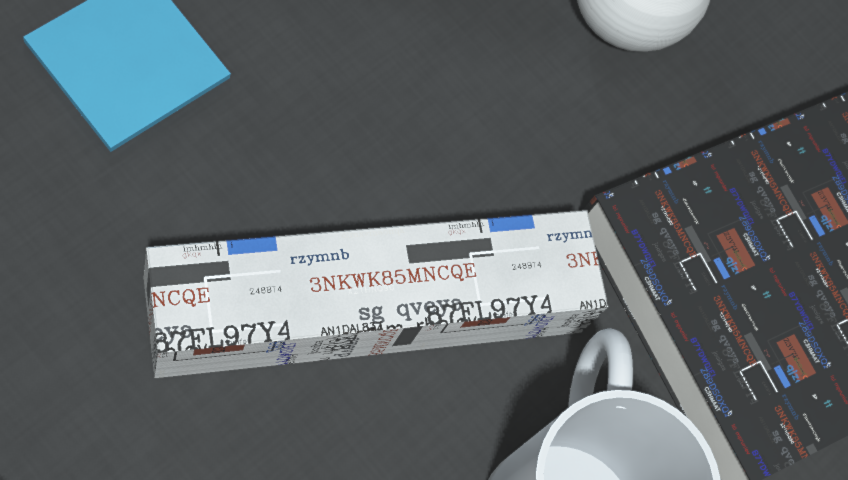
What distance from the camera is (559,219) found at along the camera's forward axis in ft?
2.089

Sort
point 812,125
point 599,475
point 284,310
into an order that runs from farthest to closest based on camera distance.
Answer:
point 812,125 > point 599,475 > point 284,310

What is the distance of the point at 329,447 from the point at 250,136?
0.150m

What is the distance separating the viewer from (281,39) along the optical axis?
68.5 centimetres

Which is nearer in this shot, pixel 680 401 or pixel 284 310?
pixel 284 310

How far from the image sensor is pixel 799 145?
2.262ft

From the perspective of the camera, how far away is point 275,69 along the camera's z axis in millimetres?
678

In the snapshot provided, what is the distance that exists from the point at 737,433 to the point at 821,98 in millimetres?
203

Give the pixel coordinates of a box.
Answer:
(369, 291)

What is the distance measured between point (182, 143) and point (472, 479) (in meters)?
0.201

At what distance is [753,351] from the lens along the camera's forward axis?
645 mm

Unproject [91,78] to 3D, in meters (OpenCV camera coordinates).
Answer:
(-0.151, -0.073, 0.652)

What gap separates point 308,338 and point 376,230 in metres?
0.057

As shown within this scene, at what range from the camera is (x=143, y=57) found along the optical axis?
661 mm

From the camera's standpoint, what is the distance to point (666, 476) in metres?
0.595

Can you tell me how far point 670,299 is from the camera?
646mm

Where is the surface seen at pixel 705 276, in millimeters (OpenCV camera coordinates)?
(128, 17, 654)

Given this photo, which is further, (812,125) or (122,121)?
(812,125)
